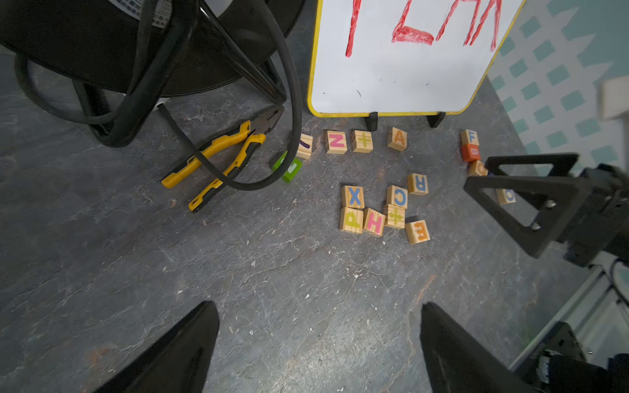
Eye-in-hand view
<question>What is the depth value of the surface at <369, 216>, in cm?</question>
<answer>31.3cm.</answer>
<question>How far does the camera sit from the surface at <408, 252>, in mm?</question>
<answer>334mm.</answer>
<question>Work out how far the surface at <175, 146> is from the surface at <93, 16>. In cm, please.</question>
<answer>12.8cm.</answer>
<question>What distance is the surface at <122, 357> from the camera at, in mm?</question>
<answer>202mm.</answer>
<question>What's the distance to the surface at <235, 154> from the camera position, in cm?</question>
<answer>28.5cm.</answer>
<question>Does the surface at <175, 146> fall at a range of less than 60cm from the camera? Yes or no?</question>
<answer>Yes.</answer>
